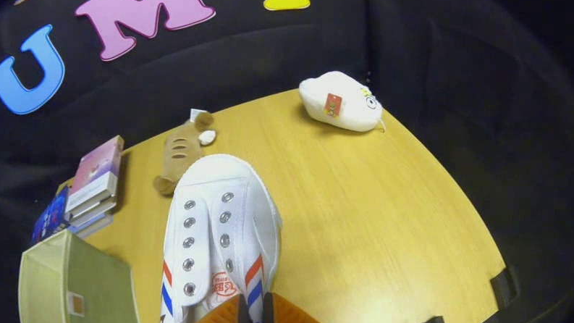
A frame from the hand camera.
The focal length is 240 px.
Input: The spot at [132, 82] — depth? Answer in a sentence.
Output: The distance from the camera to the spot at [132, 82] is 59.3 cm.
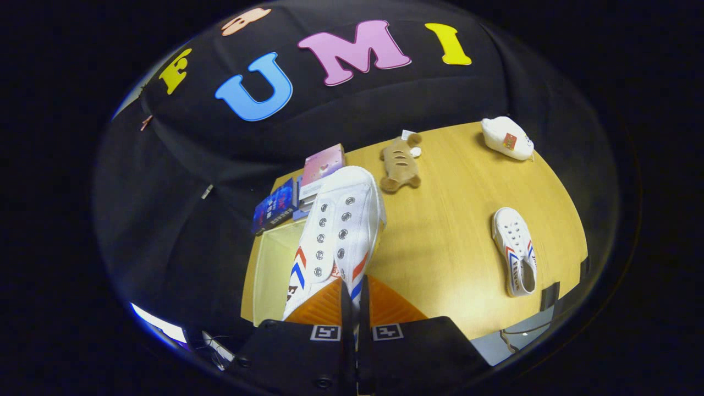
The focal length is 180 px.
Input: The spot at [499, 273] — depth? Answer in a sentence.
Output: The distance from the camera to the spot at [499, 273] is 27.5 cm.
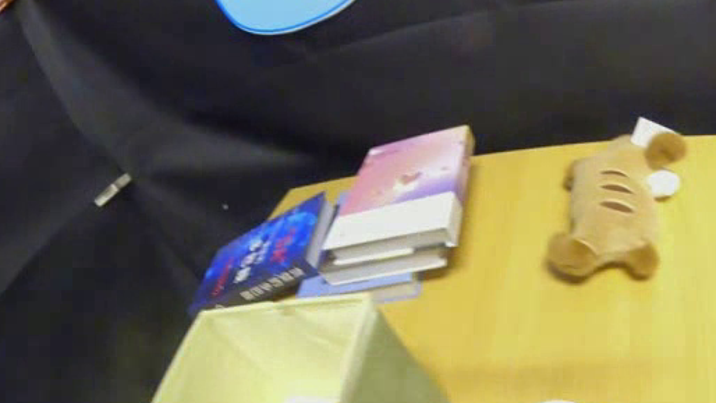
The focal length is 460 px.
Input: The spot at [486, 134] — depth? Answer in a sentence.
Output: The distance from the camera to the spot at [486, 134] is 78.9 cm.
